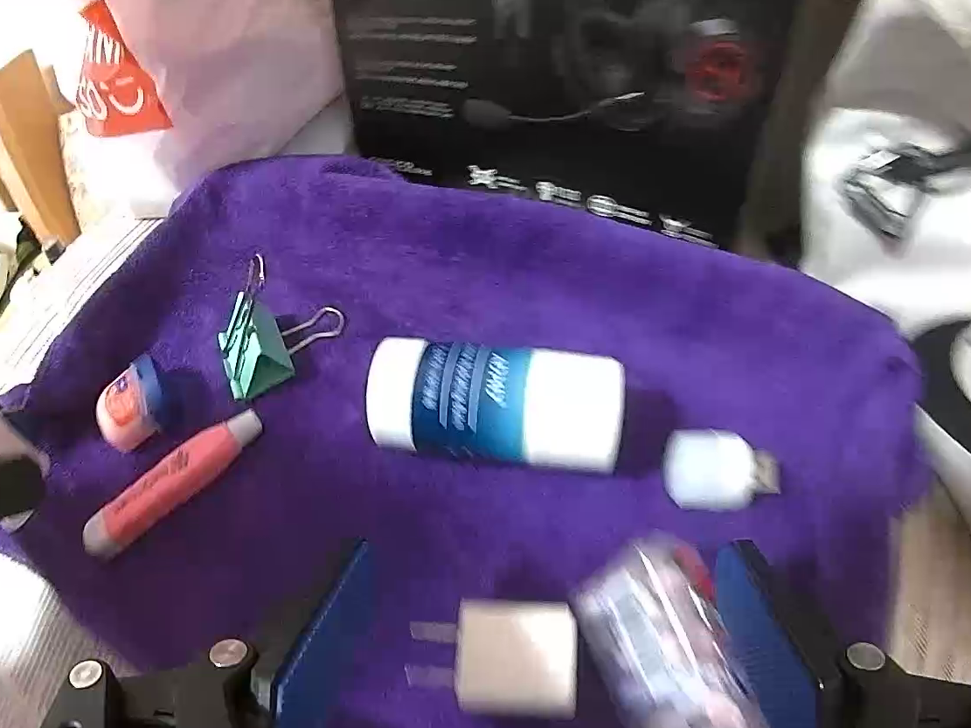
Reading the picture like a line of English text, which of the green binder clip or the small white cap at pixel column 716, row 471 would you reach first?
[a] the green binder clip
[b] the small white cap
[a] the green binder clip
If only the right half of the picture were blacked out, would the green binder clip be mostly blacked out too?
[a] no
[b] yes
[a] no
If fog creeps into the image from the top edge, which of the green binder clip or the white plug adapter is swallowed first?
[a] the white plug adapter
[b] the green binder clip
[b] the green binder clip
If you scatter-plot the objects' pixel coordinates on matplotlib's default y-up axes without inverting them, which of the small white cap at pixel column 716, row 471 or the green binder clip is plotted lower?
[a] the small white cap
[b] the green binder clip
[b] the green binder clip
